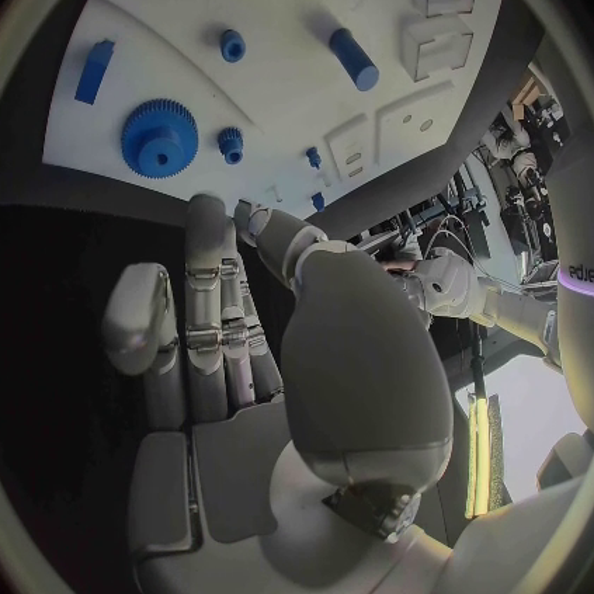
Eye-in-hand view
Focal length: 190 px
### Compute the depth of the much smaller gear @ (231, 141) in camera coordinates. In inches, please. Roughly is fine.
5 in

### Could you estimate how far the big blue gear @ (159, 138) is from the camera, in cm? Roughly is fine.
9 cm

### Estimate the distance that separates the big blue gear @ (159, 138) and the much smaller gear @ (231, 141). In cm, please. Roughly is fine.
6 cm

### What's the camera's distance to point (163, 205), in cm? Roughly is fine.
18 cm

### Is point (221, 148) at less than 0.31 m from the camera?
Yes

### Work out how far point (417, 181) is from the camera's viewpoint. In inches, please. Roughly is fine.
16 in

